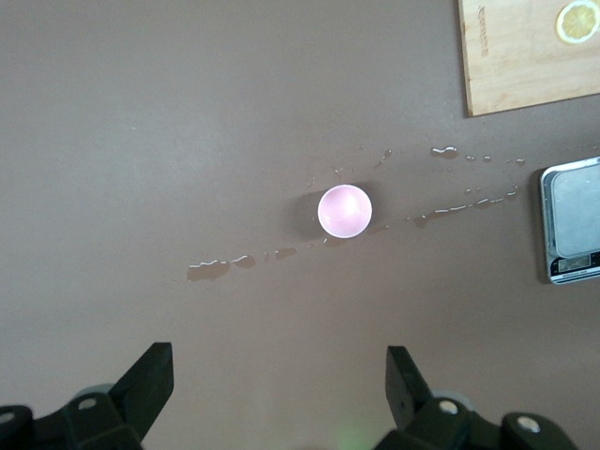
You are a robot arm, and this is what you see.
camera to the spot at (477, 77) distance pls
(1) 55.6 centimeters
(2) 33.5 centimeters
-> 1
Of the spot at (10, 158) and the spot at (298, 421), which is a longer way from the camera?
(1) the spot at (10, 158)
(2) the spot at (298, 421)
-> 2
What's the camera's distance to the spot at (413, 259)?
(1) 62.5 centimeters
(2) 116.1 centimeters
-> 1
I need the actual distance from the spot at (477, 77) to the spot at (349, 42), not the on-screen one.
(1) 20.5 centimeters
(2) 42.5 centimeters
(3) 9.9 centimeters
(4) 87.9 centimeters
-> 1
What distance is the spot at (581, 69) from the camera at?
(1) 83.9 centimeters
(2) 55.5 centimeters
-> 2
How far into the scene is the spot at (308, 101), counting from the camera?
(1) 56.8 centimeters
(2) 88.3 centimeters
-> 1
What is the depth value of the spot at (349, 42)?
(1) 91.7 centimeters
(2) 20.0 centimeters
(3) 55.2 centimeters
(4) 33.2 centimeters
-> 3
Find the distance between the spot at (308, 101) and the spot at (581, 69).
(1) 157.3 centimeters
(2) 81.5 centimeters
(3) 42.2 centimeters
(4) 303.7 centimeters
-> 3
